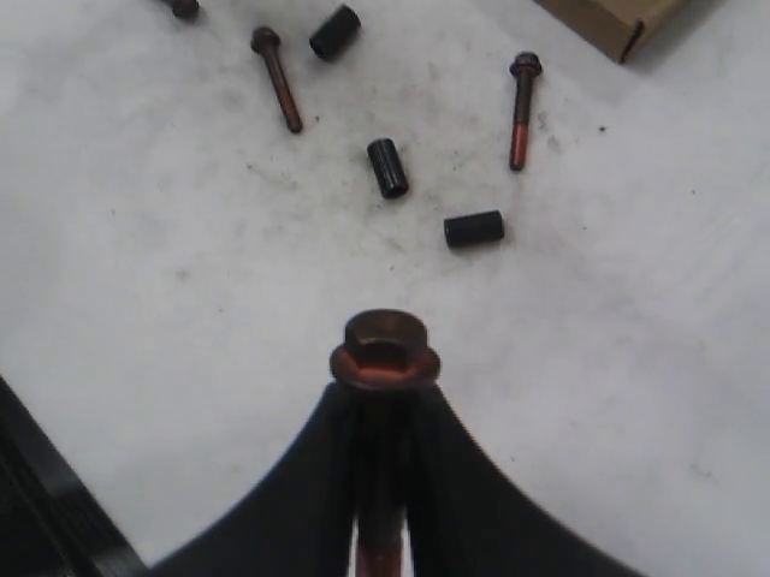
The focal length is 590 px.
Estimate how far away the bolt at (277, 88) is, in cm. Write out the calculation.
Actual span ~ 7.4 cm
Endpoints: (261, 26), (288, 130)
Span in the image = sqrt((288 - 261)**2 + (130 - 26)**2) = 107 px
Distance = focal length * actual span / span in the image = 590 * 7.4 / 107 = 40.8 cm
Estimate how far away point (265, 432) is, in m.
0.346
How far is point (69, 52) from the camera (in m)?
0.431
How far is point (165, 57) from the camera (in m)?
0.422
